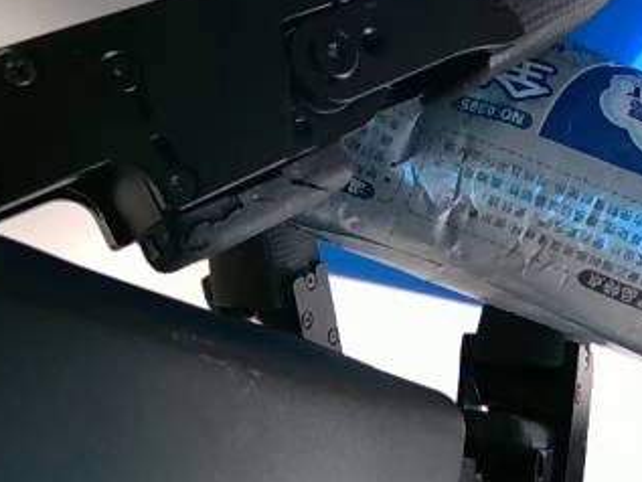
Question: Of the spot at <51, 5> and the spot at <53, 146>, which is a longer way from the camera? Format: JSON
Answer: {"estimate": "spot at <51, 5>"}

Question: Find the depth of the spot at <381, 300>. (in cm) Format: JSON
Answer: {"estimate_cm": 39.1}

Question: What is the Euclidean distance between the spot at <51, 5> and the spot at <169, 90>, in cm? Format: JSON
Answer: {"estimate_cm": 21.4}

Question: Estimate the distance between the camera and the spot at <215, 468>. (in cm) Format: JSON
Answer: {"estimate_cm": 7.1}

